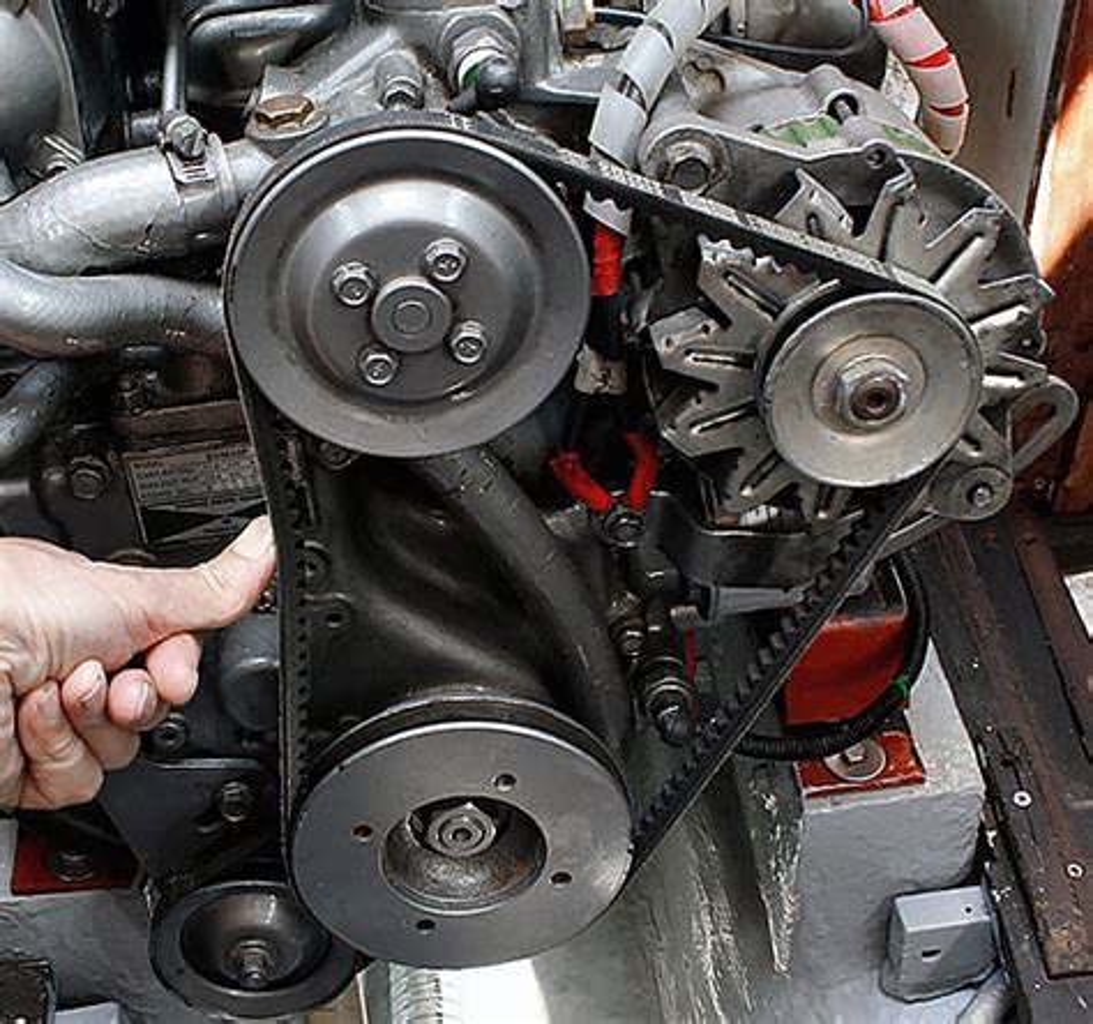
[request] How wide do my fingers need to spread to hold the large metal pulley near (x=406, y=291)?
[reply] Looks like 11.8 cm.
[request] How wide do my fingers need to spread to hold the bolt near (x=872, y=393)?
[reply] Looks like 2.4 cm.
[request] How wide do my fingers need to spread to hold the rubber hose near (x=540, y=584)?
[reply] Looks like 2.3 cm.
[request] Estimate the real-world distance between the bolt near (x=872, y=393) and the large metal pulley near (x=406, y=291).
[reply] It's about 16.1 cm.
